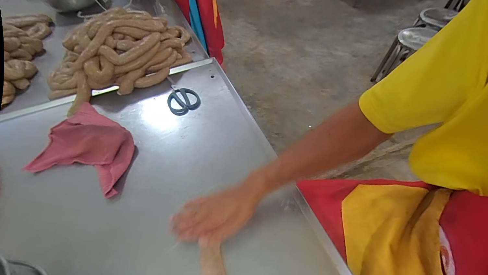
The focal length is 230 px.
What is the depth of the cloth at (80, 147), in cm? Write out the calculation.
Edges: (87, 102), (38, 172)
True span ≈ 22.2 cm
Span in pixels = √((87 - 38)² + (172 - 102)²) = 85 px
Depth = focal length × true span / span in pixels = 230 × 22.2 / 85 = 60.1 cm
